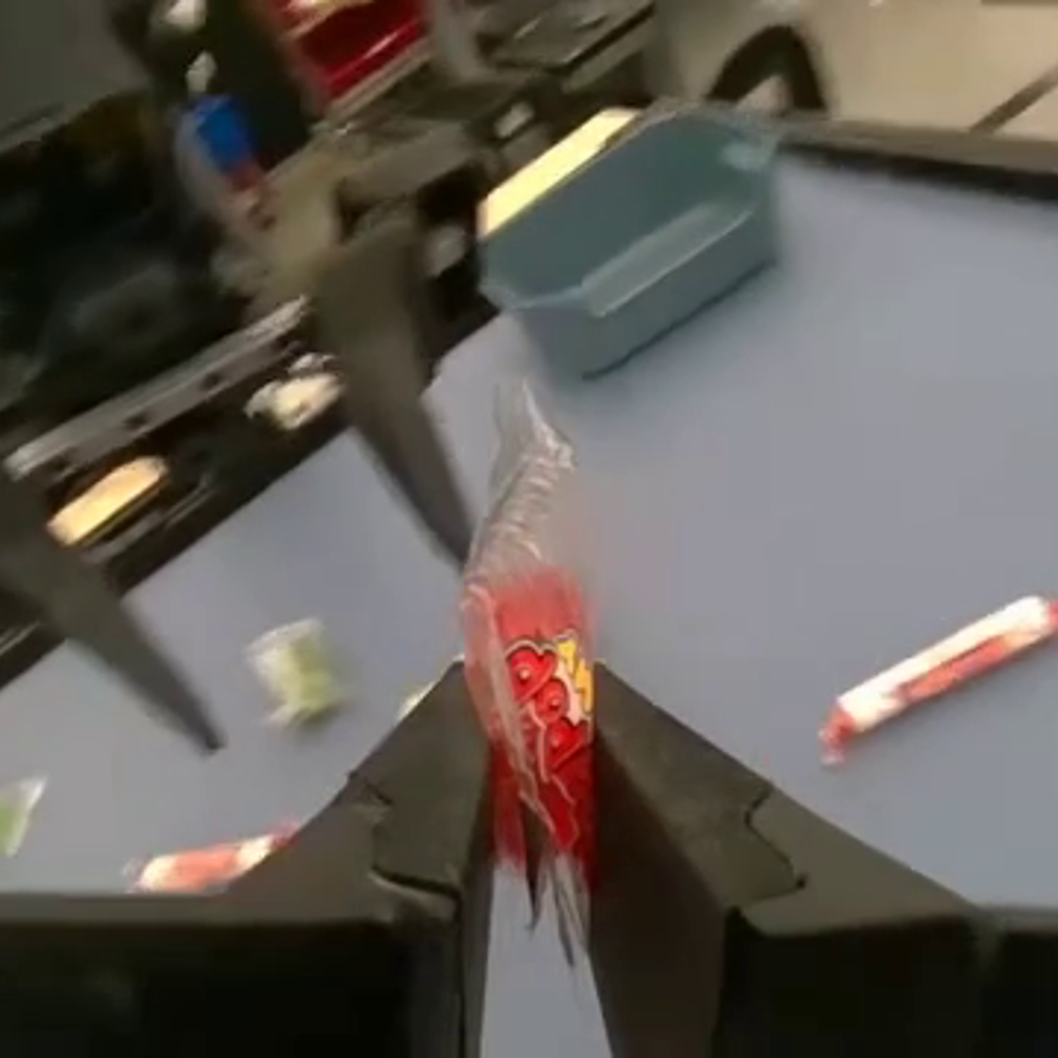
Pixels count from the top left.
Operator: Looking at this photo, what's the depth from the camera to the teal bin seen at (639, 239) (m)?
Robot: 0.549 m
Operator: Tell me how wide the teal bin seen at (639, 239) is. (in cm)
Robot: 15.3 cm
